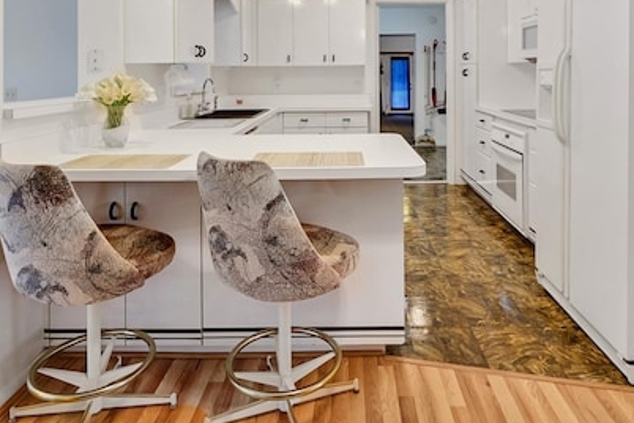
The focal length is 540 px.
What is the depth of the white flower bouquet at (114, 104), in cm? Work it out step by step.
Opposite edges: (104, 126), (154, 89)
Real size ~ 28.7 cm
Size in the image = sqrt((154 - 104)**2 + (126 - 89)**2) = 62 px
Depth = focal length * real size / size in the image = 540 * 28.7 / 62 = 250.0 cm
